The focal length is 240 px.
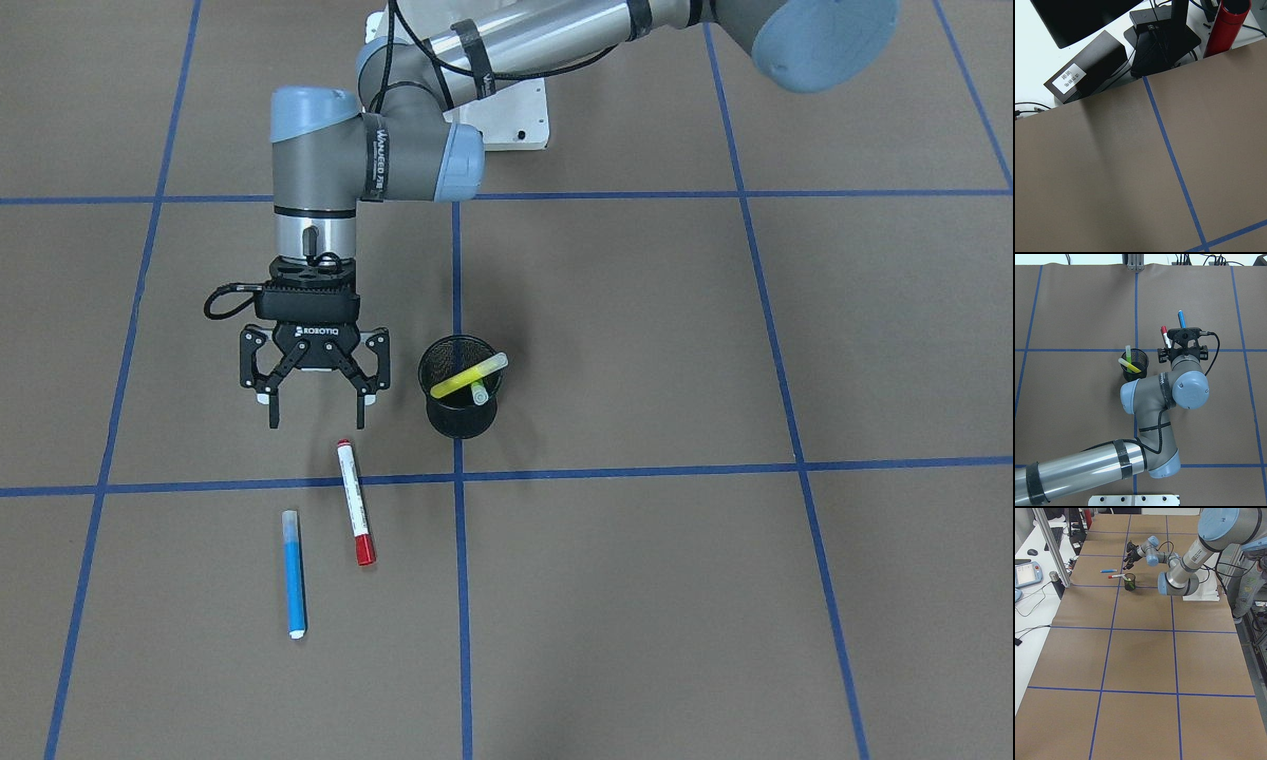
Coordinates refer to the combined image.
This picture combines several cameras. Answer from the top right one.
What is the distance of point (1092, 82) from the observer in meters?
0.68

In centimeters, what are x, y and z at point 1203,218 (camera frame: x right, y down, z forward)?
(13.3, 19.6, 50.6)

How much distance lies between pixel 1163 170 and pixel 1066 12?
0.39 m

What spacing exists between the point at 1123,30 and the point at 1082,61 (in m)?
0.19

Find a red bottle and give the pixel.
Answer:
[1225,26]

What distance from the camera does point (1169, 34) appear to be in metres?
0.70

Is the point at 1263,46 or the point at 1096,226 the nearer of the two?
the point at 1096,226

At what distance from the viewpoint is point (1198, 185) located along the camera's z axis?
524 mm

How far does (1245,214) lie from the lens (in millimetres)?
501

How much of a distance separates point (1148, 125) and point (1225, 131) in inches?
7.01

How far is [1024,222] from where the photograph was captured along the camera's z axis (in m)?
0.53

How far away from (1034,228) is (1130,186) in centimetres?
22.1

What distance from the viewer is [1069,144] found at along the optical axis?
56.9 cm

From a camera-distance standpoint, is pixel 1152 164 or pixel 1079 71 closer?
pixel 1152 164

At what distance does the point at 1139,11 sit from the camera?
0.70 metres

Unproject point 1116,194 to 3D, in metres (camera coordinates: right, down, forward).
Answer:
(-0.054, 0.148, 0.533)

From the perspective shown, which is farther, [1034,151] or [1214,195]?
[1034,151]

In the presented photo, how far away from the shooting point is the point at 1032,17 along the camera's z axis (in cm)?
79.5
